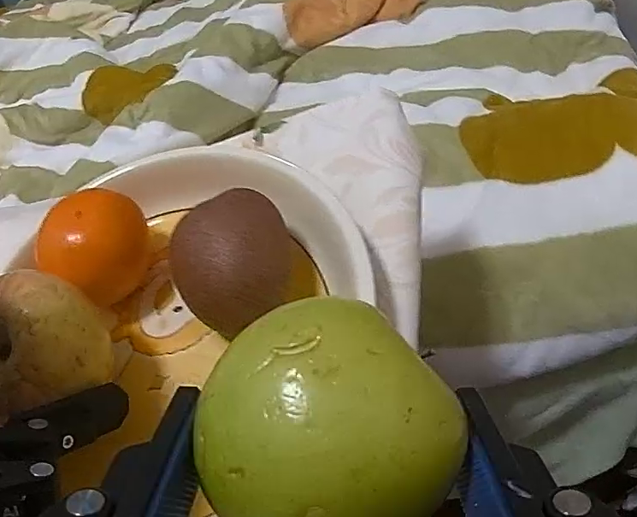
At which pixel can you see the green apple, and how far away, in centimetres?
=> (x=328, y=429), 8.2 cm
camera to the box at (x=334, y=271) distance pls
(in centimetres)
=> The camera can't see the box from here.
